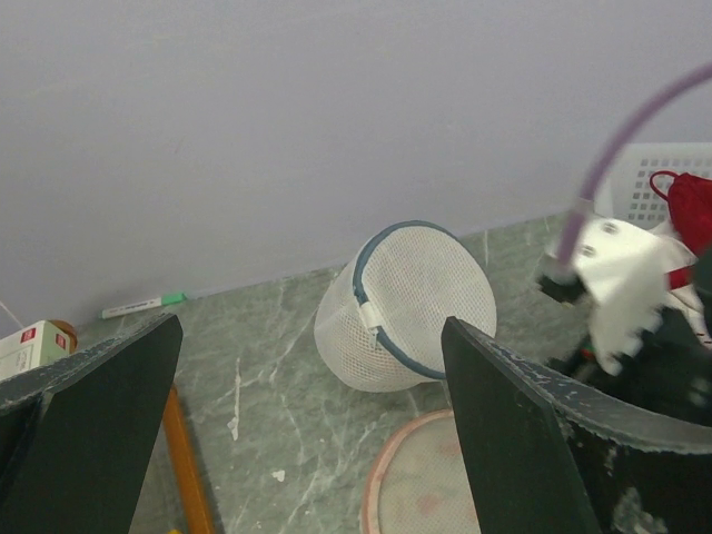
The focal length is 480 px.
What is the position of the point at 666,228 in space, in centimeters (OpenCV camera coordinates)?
(32.6, -4.0, 51.9)

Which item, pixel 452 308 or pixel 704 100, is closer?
pixel 452 308

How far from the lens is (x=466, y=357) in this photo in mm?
125

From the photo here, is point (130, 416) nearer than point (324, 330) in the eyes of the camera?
Yes

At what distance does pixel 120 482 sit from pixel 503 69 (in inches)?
21.09

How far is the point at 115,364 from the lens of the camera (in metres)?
0.103

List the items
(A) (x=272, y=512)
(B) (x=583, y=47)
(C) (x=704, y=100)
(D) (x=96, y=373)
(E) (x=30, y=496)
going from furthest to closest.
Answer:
1. (C) (x=704, y=100)
2. (B) (x=583, y=47)
3. (A) (x=272, y=512)
4. (D) (x=96, y=373)
5. (E) (x=30, y=496)

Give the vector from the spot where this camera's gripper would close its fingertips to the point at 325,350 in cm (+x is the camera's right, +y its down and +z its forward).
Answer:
(-1.8, 7.1, 36.0)

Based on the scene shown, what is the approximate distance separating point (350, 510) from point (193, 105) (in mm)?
429

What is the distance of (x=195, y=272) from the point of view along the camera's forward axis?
64.0cm

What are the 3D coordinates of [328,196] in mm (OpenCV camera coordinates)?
(-35, -87, 594)

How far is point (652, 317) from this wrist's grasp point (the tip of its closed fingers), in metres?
0.226

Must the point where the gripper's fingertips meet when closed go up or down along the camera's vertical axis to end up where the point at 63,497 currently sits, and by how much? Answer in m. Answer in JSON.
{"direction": "down", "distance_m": 0.023}

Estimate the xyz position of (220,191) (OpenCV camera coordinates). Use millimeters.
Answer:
(-162, -90, 566)

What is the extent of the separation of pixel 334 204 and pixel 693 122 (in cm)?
45.3

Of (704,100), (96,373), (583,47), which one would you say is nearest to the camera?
(96,373)

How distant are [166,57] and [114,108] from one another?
80 mm

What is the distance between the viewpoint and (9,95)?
1.488ft

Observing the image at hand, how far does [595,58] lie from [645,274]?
0.371 metres

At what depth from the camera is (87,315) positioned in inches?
25.97

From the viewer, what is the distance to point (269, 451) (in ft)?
1.587

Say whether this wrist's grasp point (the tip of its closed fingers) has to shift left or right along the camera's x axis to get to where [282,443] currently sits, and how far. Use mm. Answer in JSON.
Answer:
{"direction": "left", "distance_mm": 62}

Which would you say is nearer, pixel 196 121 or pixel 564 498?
pixel 564 498

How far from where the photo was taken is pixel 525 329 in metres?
0.543

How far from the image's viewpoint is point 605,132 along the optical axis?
59.9 cm

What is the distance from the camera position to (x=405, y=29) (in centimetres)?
48.0

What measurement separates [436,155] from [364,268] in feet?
0.693
